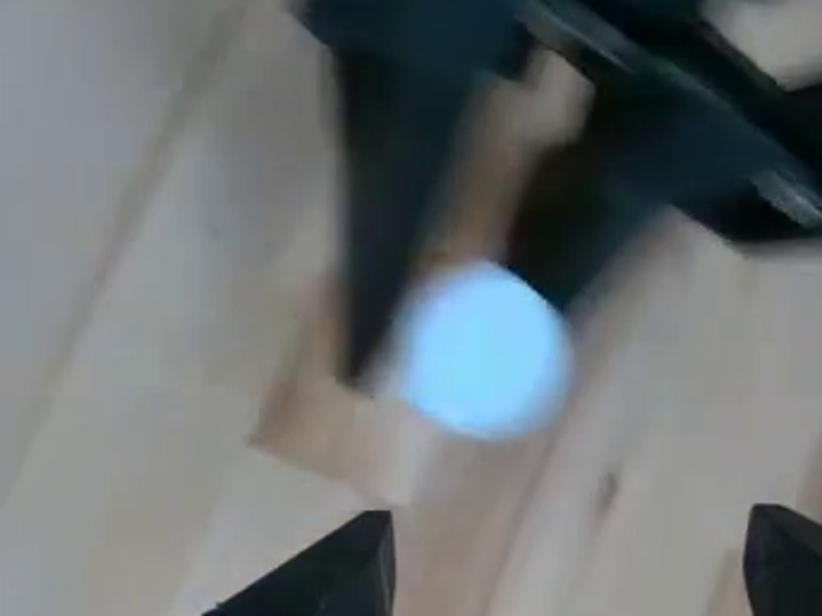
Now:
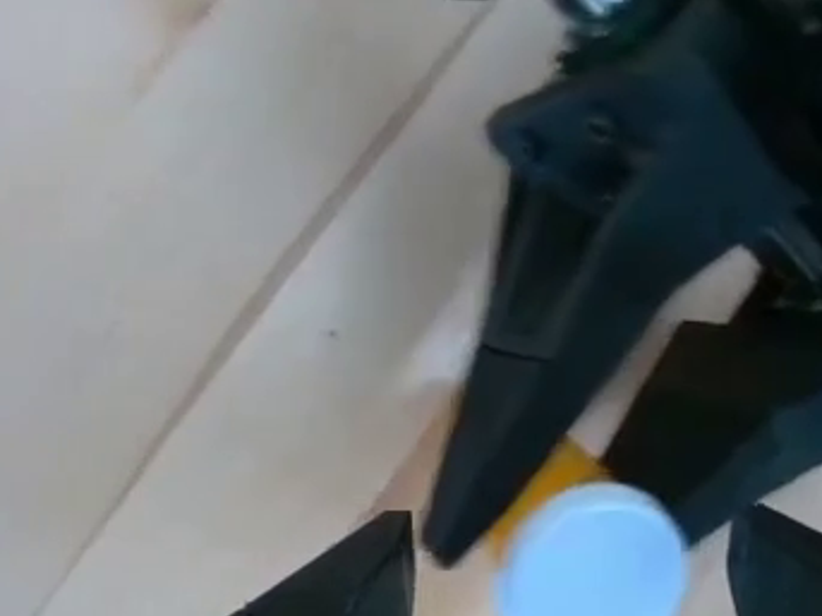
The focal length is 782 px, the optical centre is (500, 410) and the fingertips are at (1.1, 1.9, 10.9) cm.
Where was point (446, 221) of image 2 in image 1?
[290, 120]
